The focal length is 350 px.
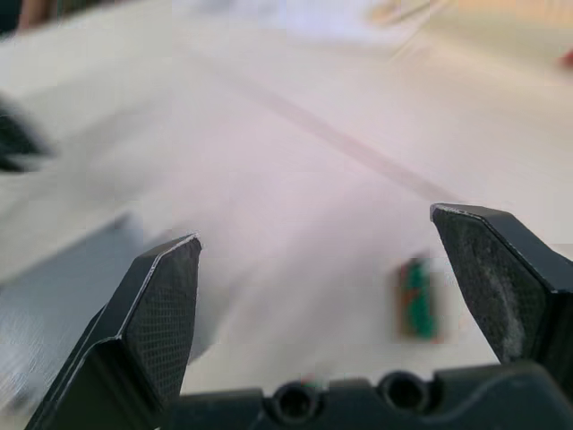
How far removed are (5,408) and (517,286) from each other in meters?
0.20

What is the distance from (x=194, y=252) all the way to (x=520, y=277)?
0.08m

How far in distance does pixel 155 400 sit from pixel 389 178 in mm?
255

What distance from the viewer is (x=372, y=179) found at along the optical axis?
0.944 ft

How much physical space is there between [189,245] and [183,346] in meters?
0.03

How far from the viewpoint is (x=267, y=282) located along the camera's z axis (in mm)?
223

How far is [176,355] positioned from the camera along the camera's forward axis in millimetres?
77

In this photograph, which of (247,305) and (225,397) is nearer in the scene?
(225,397)

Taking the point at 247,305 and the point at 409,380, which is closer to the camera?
the point at 409,380

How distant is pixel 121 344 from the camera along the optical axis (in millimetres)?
60

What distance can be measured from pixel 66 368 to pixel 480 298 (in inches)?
3.31

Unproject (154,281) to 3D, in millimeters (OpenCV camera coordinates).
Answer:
(-28, 15, 74)

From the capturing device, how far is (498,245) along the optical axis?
0.07 m

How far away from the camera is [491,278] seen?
74mm

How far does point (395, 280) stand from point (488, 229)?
15.1cm

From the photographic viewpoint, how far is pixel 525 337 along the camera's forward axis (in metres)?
0.06

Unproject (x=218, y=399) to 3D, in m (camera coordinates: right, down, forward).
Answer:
(-0.011, 0.030, 0.056)

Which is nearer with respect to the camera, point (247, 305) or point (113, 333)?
point (113, 333)

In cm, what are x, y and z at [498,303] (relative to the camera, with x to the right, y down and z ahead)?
(4.4, 1.9, 7.2)

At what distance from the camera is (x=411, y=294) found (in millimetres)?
209

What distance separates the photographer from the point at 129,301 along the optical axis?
67 millimetres
